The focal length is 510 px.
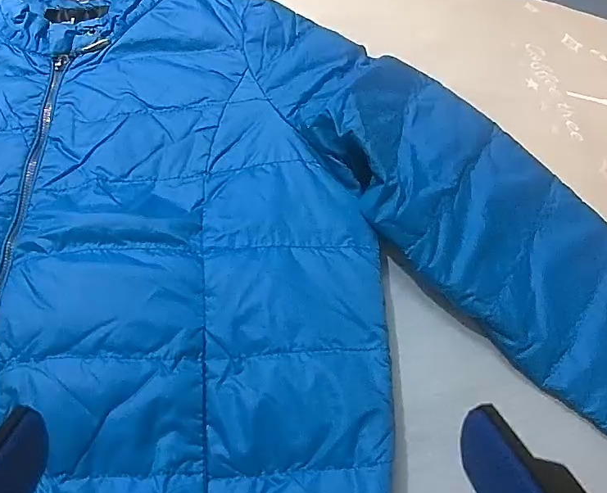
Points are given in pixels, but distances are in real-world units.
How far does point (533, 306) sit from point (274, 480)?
19.1 centimetres

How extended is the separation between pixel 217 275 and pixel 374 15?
0.308 meters

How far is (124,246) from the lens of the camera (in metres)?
0.287

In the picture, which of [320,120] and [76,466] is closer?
[76,466]

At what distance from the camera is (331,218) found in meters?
0.315

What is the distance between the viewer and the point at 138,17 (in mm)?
393

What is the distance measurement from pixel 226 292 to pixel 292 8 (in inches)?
11.58

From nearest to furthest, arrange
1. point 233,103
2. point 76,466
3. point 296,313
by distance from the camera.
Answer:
point 76,466, point 296,313, point 233,103

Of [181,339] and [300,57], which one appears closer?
[181,339]

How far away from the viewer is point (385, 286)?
1.036ft

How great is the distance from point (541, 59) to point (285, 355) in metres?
0.401

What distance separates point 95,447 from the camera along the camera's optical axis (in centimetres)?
23.1

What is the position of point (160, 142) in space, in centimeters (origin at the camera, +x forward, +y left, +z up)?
(33.6, 9.7, 7.3)

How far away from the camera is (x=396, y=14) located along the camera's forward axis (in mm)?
452

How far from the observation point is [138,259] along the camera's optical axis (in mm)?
283

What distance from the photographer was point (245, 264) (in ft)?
0.951

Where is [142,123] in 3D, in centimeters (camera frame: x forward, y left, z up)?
(34.4, 11.3, 8.9)

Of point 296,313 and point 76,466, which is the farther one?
point 296,313

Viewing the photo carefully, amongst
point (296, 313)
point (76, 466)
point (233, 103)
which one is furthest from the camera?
point (233, 103)

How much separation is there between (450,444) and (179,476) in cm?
15.5

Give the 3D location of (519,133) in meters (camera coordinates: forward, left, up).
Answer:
(0.396, -0.183, 0.096)

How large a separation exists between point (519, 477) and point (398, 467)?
194mm

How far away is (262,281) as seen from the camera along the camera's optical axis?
28.5 cm
